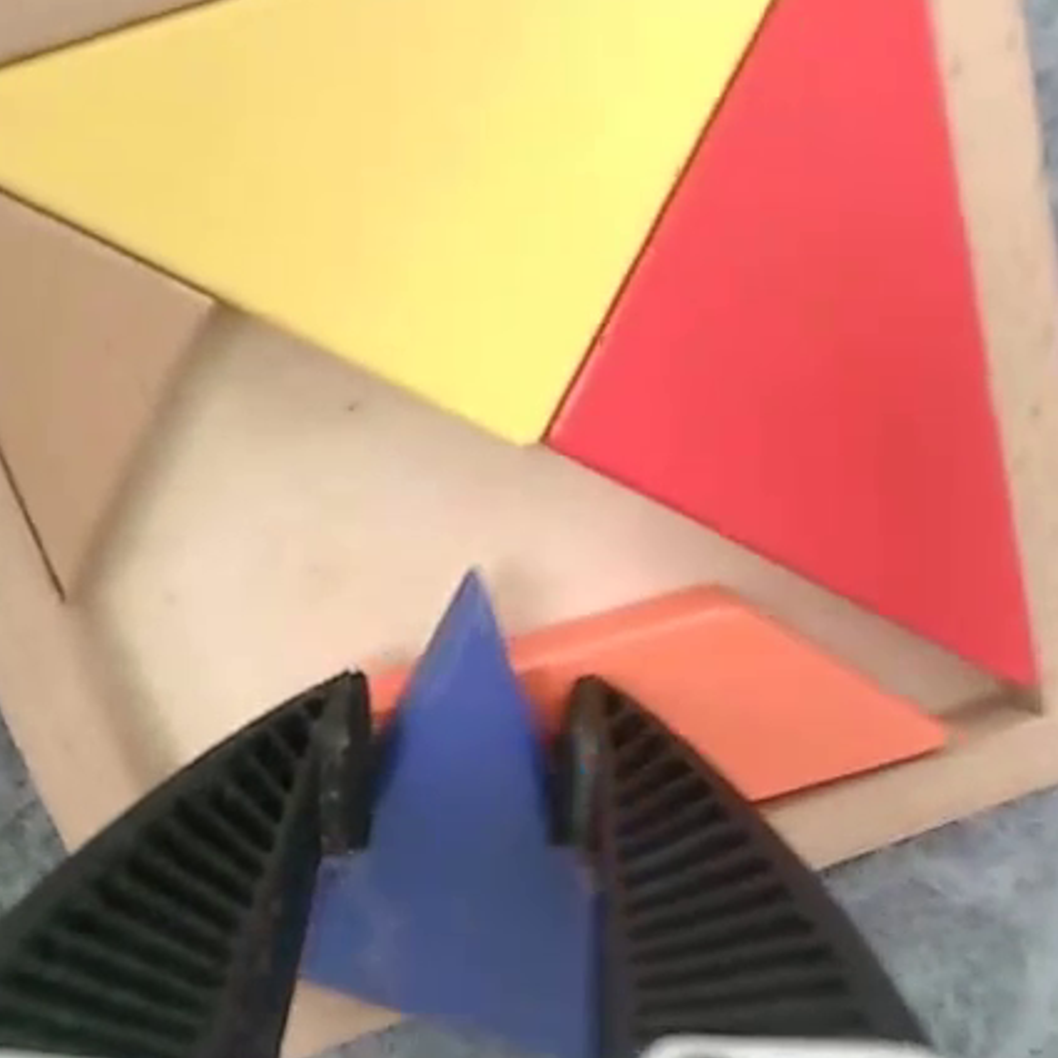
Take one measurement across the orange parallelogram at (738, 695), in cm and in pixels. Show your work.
True size ~ 4.7 cm
Opposite edges: (543, 627), (912, 756)
Apparent size = sqrt((912 - 543)**2 + (756 - 627)**2) = 391 px
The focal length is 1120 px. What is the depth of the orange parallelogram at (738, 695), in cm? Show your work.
Depth = focal length * true size / apparent size = 1120 * 4.7 / 391 = 13.5 cm
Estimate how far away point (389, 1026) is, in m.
0.14
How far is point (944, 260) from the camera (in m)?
0.12
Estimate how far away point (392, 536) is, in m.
0.12
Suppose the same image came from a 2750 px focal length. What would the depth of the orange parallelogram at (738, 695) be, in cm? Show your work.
Depth = focal length * true size / apparent size = 2750 * 4.7 / 391 = 33.1 cm
